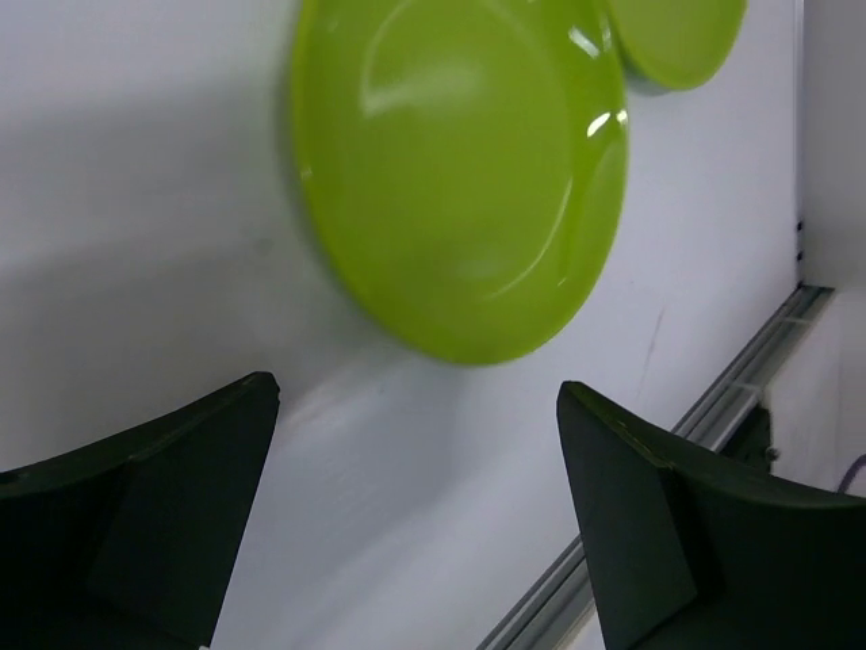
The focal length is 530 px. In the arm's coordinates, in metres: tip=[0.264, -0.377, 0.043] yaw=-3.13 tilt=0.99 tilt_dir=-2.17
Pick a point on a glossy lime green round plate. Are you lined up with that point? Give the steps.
Glossy lime green round plate: pixel (462, 136)
Spot straight below the gripper: (356, 372)
Offset right in the image ≈ 0.040 m
Offset up in the image ≈ 0.079 m
Image right, in the arm's axes = (cos(yaw), sin(yaw)) = (cos(-3.13), sin(-3.13)) = (-1.000, -0.012)
Image up, in the arm's axes = (-sin(yaw), cos(yaw)) = (0.012, -1.000)
Move = offset right × image right + offset up × image up = 0.040 × (-1.000, -0.012) + 0.079 × (0.012, -1.000) = (-0.039, -0.079) m
Goal = tip + move = (0.264, -0.377) + (-0.039, -0.079) = (0.225, -0.456) m
Length of the move = √((-0.039)² + (-0.079)²) = 0.088 m
Lined up (within 0.02 m)? 0.088 ≥ 0.02, so no
